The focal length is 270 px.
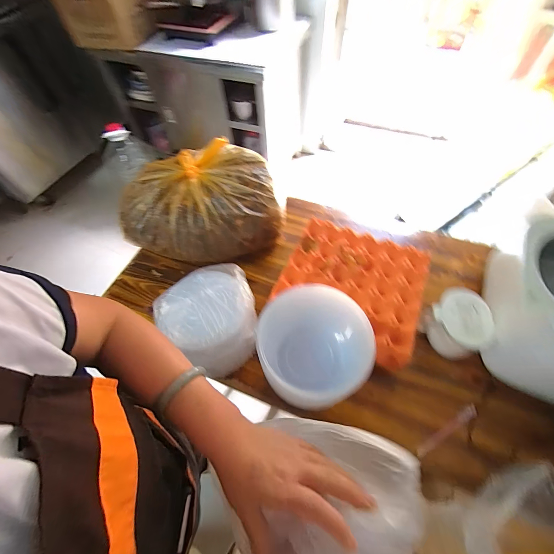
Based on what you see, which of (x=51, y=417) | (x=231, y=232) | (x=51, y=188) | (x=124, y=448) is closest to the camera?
(x=51, y=417)

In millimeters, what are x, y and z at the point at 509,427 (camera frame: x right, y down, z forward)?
(444, 286, 518)

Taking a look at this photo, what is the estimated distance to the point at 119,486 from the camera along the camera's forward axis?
21.5 centimetres

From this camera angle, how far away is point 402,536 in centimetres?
24.5

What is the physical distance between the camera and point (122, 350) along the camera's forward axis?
30.9cm

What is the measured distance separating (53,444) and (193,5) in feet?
5.762

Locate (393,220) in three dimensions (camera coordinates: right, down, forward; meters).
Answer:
(1.032, -0.499, 2.407)

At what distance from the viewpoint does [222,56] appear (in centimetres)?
141.9

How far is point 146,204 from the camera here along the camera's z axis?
0.657 metres

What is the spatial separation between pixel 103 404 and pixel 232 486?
15.2cm

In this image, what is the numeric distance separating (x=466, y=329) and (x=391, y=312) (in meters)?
0.133

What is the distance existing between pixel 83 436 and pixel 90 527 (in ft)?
0.192

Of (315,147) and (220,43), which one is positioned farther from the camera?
(315,147)

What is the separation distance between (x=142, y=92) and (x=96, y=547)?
2.009m

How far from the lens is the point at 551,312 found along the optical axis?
42.6 centimetres

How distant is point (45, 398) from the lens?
0.648ft

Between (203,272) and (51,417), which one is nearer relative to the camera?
(51,417)

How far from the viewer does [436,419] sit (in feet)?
1.702

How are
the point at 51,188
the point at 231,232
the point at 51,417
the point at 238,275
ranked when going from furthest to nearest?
1. the point at 51,188
2. the point at 231,232
3. the point at 238,275
4. the point at 51,417

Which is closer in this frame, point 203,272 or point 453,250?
point 203,272

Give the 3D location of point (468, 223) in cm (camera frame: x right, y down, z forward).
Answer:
(74.0, -20.7, 105.1)

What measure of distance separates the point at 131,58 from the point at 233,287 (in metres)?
1.567

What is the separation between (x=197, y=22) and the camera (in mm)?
1249
